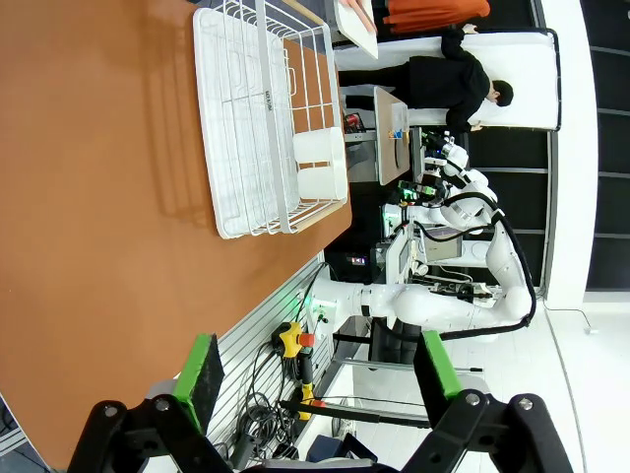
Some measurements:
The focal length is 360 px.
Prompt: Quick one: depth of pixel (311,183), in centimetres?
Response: Estimated at 83.2 centimetres.

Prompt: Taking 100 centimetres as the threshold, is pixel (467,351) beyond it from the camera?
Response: yes

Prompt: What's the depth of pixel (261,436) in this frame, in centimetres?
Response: It's about 82.2 centimetres away.

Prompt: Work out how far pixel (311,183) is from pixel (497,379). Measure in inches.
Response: Estimated: 108.4 inches.

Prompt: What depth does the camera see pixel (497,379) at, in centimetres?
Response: It's 264.9 centimetres away.

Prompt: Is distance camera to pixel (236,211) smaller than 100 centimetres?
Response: yes

